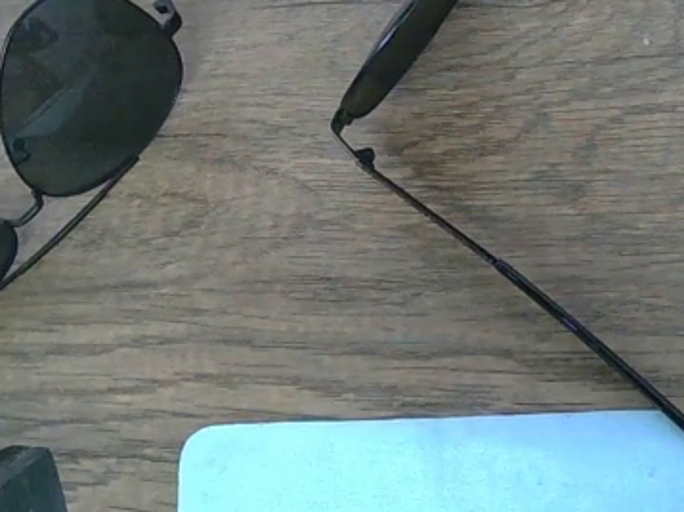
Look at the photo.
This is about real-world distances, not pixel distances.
How far from pixel 321,144 is pixel 402,37? 45 millimeters
In this picture, how far from the camera is pixel 606,12? 203 millimeters
How much distance separates the camera from pixel 417,232? 204 millimeters
Is pixel 402,37 in front of pixel 321,144, as seen from the camera? (Y/N) Y
What's the distance to pixel 354,184 from the camera position? 214 millimeters
